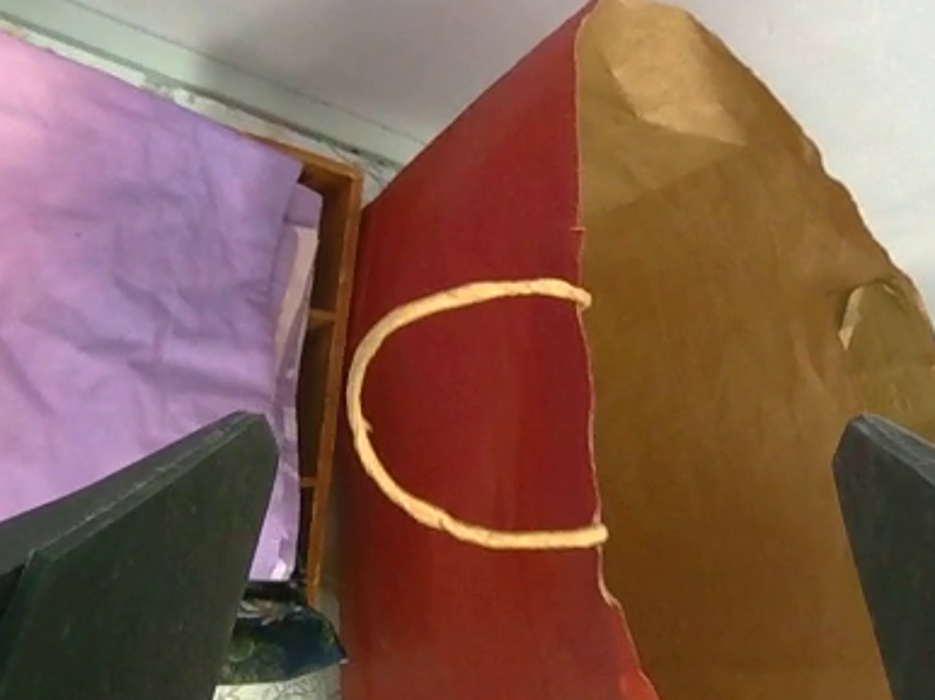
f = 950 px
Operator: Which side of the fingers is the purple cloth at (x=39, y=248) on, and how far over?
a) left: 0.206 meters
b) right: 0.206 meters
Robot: a
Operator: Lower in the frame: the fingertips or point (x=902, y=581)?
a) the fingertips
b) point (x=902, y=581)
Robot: b
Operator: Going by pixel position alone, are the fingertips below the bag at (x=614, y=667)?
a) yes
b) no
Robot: b
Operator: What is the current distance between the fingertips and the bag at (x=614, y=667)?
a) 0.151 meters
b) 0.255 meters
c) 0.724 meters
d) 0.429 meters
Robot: a
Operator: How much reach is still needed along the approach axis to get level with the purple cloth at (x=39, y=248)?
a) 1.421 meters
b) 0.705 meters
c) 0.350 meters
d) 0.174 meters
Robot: d
